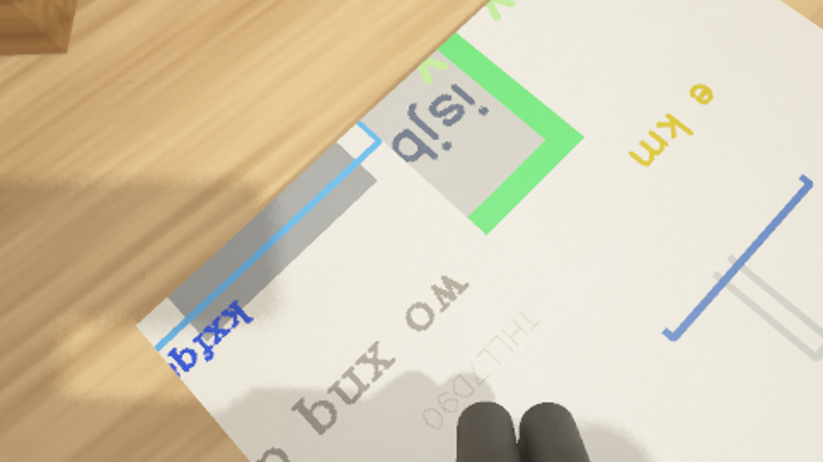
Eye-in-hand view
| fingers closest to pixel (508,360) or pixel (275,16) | Pixel (508,360) |
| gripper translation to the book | 24 millimetres to the right, 17 millimetres up, 30 millimetres forward |
